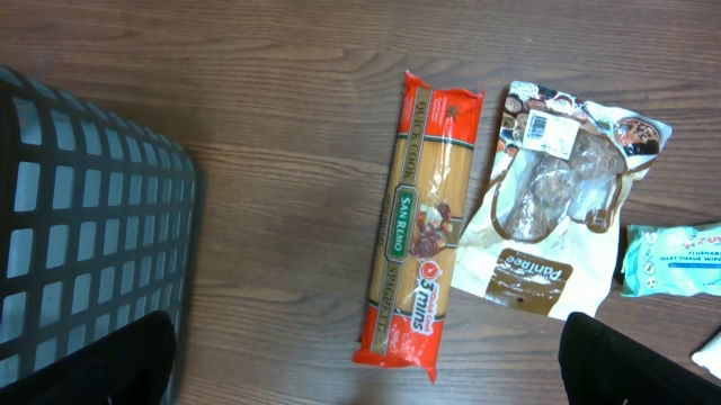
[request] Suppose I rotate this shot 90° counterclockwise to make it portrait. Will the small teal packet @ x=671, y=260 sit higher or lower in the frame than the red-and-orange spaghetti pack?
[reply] higher
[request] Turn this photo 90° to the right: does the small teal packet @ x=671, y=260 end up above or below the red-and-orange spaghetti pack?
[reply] below
